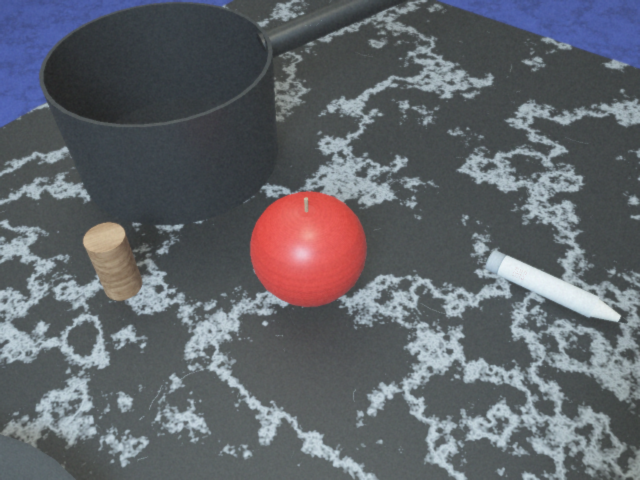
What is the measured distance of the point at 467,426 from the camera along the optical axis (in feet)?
1.194

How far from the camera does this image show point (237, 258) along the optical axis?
45.5cm

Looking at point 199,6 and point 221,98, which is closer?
point 199,6

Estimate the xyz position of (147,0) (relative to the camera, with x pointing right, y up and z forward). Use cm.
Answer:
(-73.0, 101.3, 265.0)

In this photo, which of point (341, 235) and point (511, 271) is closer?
point (341, 235)

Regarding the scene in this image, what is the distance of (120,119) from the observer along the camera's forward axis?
1.852ft

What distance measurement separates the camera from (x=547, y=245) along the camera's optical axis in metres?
0.457

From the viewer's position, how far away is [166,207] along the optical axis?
464mm

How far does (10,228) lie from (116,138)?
134mm

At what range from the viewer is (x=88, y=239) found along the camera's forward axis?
0.402 metres

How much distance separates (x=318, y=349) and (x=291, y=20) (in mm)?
258

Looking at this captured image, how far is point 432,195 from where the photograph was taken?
495 mm

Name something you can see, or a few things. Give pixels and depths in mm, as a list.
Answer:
- cylinder (113,260): 402 mm

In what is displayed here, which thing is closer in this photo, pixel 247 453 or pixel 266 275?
pixel 247 453

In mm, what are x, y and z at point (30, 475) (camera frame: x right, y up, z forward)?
(-152, -124, 329)

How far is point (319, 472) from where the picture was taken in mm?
347

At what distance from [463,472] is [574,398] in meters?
0.085

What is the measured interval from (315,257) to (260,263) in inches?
1.49
